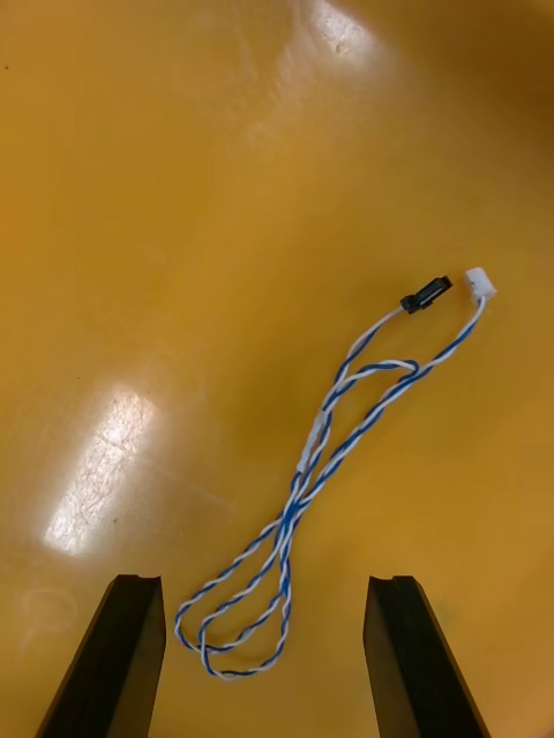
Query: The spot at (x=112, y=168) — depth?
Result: 12.0 cm
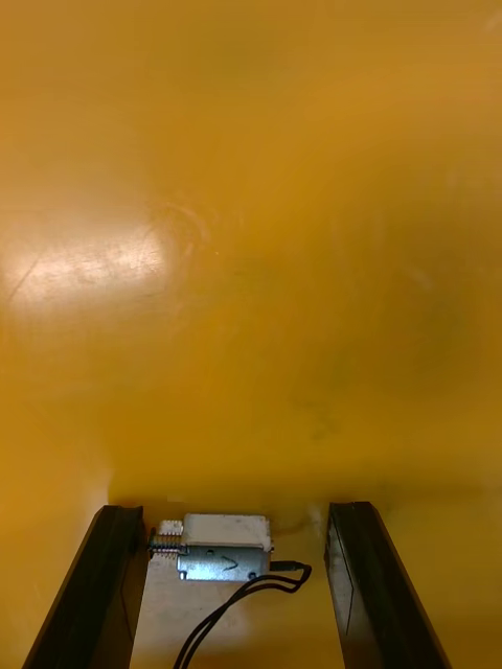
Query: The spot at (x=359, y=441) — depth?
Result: 9.7 cm
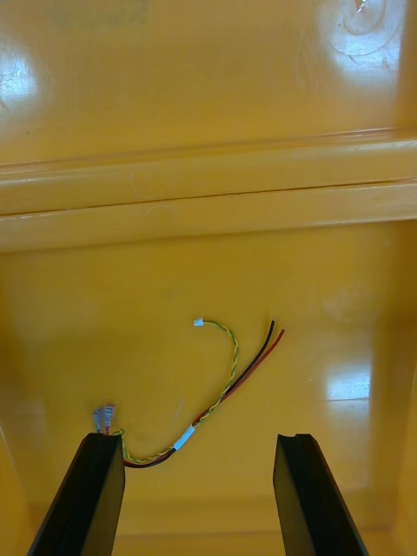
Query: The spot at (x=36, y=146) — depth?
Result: 19.0 cm
